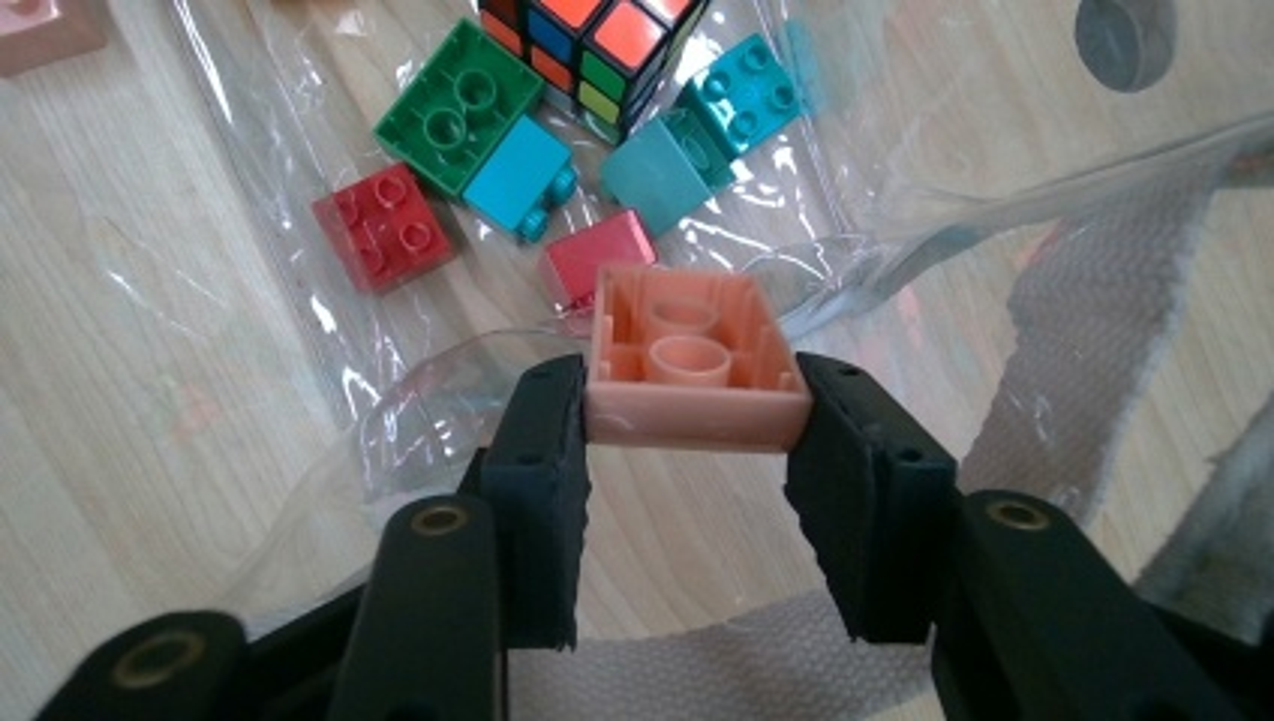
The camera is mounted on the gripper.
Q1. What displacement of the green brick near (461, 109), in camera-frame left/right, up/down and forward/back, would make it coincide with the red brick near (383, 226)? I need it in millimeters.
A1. left: 23; down: 39; back: 5

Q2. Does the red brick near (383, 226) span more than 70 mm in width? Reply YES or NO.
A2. NO

